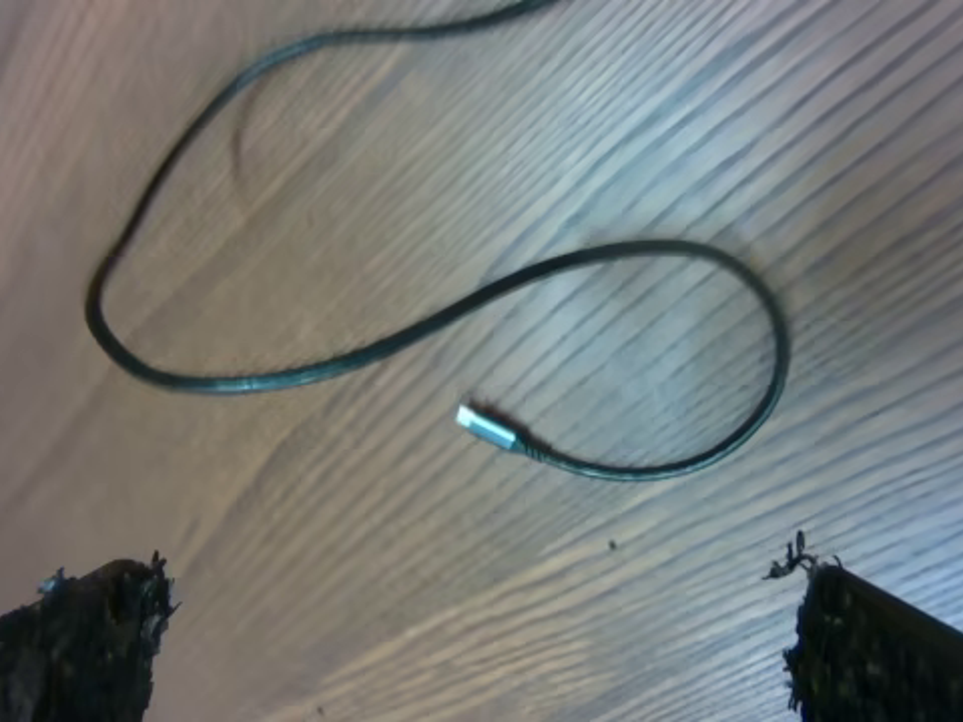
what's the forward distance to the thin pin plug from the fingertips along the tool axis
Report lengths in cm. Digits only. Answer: 18.0
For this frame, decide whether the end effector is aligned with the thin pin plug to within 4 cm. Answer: no
